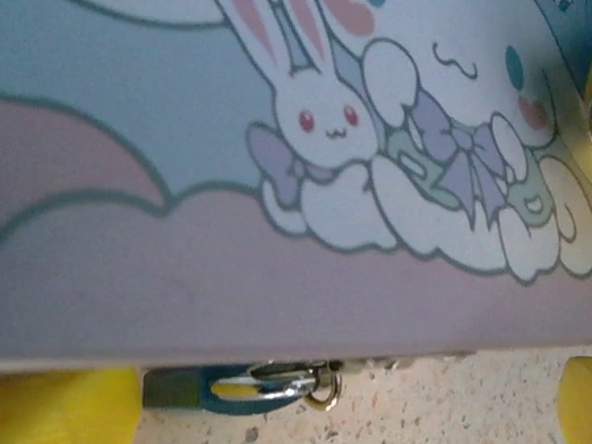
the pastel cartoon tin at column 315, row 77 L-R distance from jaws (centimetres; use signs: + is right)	-0.4
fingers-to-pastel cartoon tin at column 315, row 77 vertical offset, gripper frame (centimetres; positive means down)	-5.9
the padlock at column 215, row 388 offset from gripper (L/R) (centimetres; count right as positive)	-2.3
